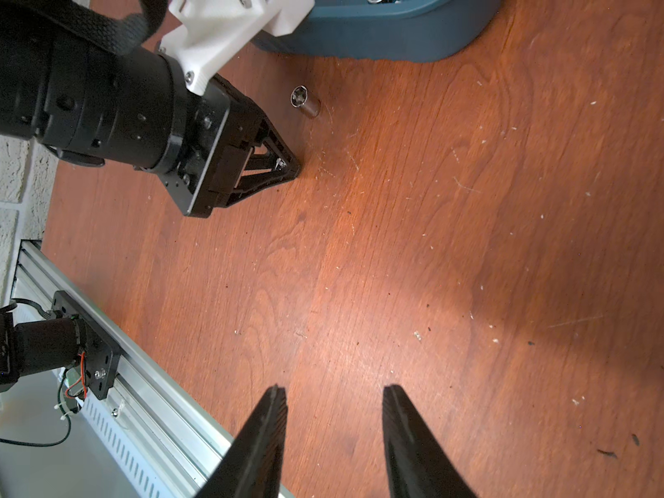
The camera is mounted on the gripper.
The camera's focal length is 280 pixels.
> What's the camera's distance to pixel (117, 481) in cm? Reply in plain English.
From where the picture was taken, pixel (117, 481) is about 34.9 cm away.
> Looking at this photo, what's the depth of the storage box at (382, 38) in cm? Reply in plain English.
From the lens, the storage box at (382, 38) is about 17.2 cm away.
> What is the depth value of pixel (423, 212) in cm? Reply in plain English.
From where the picture was taken, pixel (423, 212) is about 19.1 cm away.
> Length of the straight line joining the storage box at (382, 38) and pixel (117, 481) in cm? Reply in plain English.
A string stretched from the storage box at (382, 38) to pixel (117, 481) would measure 51.6 cm.
